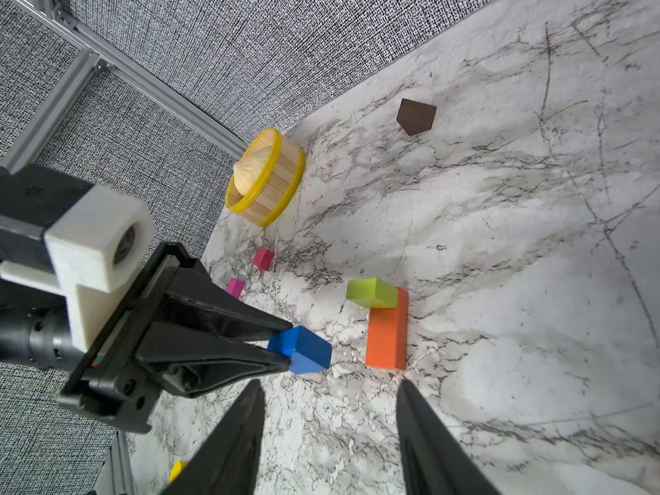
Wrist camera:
In a depth image where larger numbers mean farther from the camera, which would have the larger value, the orange bar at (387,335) or the pink cube at (263,258)? the pink cube
Going to the orange bar after the pink cube at (263,258), would the gripper head left or right? right
If you extend the line from the orange bar through the pink cube at (263,258) beyond the pink cube at (263,258), does it keep heading right or left horizontally? left
With two side-by-side cameras at this spot, which would have the smaller pixel offset between views: the orange bar or the pink cube at (263,258)? the pink cube
